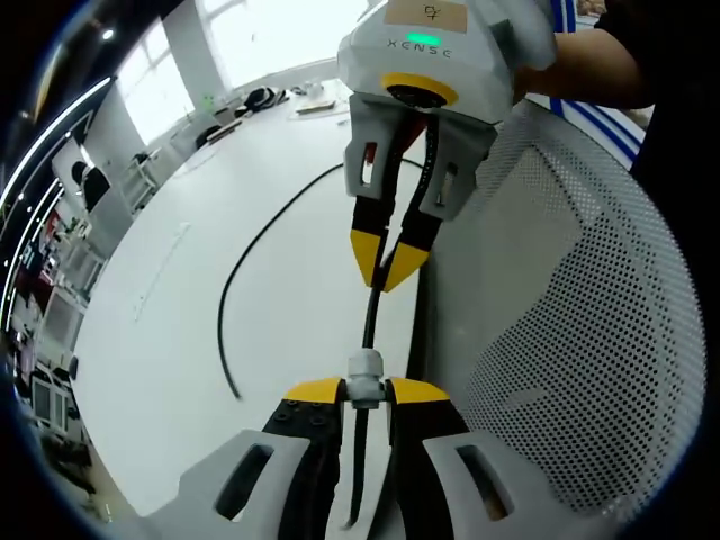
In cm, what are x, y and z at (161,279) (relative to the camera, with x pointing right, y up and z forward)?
(-46.2, -1.9, 39.8)

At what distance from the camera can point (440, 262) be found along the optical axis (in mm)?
295

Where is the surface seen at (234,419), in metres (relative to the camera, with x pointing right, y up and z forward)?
(-0.163, -0.187, 0.226)

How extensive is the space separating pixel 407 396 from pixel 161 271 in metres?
0.599

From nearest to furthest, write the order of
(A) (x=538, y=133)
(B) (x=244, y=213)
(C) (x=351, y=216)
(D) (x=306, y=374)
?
(A) (x=538, y=133) → (D) (x=306, y=374) → (C) (x=351, y=216) → (B) (x=244, y=213)

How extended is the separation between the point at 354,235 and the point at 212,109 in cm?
283.4

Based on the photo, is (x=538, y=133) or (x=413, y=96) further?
(x=538, y=133)

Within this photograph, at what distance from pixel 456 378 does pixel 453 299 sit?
0.090 m

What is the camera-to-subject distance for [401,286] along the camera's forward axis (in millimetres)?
299

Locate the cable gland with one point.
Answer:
(363, 377)

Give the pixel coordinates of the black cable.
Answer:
(370, 317)

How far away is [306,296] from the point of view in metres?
0.313

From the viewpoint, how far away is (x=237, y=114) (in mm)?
1100

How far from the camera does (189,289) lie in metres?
0.362

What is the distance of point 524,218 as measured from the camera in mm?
161

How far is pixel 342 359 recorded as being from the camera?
10.13 inches

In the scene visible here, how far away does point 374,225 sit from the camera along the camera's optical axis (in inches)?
5.78

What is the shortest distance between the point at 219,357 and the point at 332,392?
10.89 inches

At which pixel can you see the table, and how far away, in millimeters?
[169, 326], 321 millimeters

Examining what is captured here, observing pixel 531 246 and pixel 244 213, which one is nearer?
pixel 531 246
